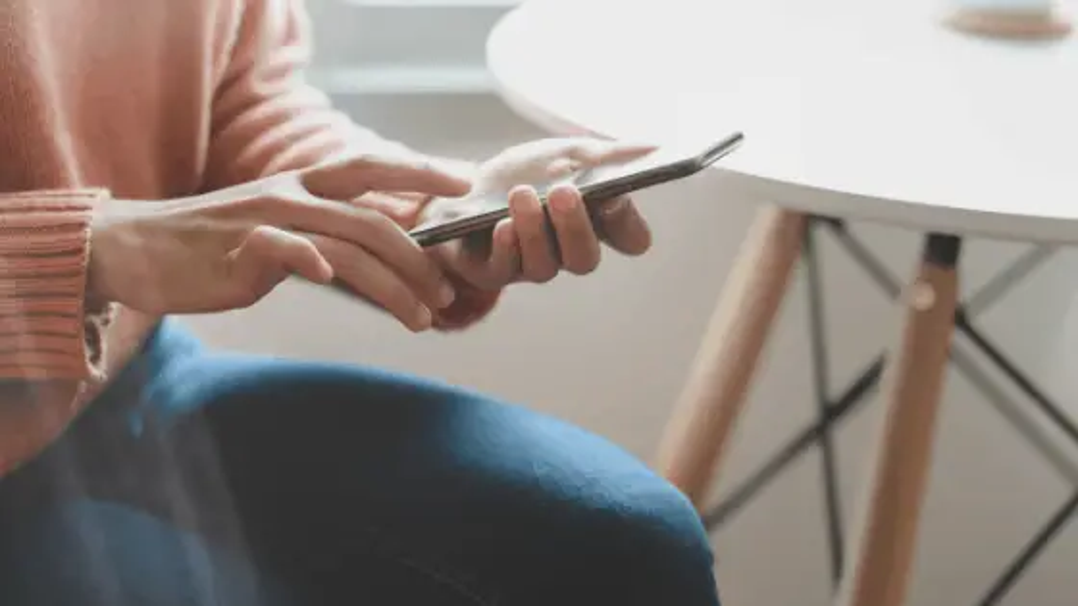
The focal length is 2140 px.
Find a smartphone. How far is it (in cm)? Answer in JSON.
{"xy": [591, 187], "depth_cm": 92.5}
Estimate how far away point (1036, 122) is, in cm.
107.5
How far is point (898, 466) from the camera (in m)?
1.103
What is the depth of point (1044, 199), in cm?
95.4
